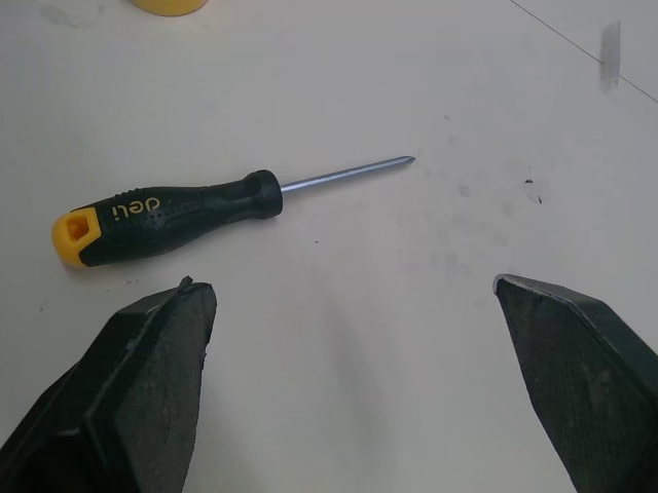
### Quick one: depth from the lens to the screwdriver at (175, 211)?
151 millimetres

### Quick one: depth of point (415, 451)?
153 millimetres

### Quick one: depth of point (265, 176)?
166 millimetres

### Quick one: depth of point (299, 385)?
155 millimetres

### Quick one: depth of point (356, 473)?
148 millimetres

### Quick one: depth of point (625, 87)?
254 millimetres

